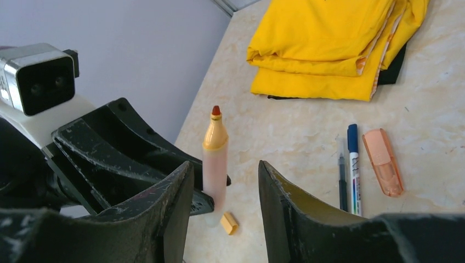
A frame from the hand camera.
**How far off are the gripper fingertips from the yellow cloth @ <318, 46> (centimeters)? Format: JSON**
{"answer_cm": 33.1}

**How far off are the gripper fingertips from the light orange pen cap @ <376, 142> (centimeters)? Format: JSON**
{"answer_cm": 23.0}

